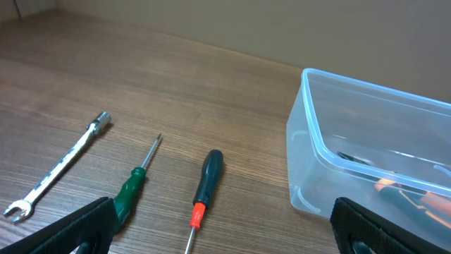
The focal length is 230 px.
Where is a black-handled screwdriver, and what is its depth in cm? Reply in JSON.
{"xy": [212, 168], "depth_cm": 26.3}
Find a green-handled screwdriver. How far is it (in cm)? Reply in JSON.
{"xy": [125, 197], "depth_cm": 22.0}
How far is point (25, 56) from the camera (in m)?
0.393
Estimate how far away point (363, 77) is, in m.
0.565
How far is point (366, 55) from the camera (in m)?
0.533
